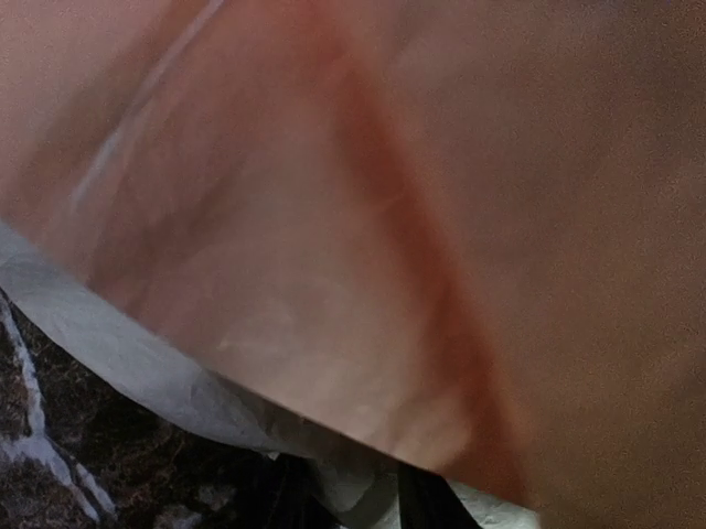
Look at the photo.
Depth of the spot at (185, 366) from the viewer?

approximately 8.3 cm

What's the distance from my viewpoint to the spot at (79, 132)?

approximately 8.1 cm

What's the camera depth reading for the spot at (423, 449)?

approximately 8.5 cm

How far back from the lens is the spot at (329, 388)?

approximately 8.4 cm

